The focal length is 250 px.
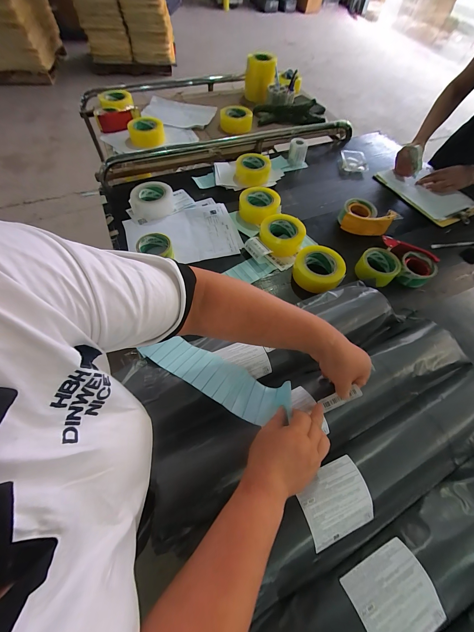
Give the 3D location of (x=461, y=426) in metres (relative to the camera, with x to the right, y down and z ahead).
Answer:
(0.397, 0.196, 0.432)

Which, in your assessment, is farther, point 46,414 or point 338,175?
point 338,175

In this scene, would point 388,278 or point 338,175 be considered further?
point 338,175

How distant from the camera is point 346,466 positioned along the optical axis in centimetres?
38.9

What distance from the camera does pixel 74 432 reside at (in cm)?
20.4

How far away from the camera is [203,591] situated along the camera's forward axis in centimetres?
24.6

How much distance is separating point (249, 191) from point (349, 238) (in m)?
0.37

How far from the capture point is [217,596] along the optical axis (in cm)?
24.2

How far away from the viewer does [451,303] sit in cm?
67.6

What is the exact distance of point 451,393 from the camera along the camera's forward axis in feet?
1.54

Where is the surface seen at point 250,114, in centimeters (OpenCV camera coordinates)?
(5.7, -84.6, 103.0)

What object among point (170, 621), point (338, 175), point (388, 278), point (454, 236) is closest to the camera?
point (170, 621)

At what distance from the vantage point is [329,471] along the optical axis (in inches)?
15.30

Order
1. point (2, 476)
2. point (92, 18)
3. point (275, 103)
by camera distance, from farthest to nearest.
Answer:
point (92, 18)
point (275, 103)
point (2, 476)

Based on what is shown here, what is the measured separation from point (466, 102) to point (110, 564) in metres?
1.65

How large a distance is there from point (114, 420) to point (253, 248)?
0.57 metres

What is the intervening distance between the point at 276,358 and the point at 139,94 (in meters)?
1.28

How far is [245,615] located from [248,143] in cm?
124.9

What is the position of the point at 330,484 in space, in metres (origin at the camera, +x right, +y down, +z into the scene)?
(0.142, 0.256, 0.373)

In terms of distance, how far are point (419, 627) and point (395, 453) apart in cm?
19.6

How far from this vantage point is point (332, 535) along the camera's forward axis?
354mm

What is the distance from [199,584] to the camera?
0.25 m
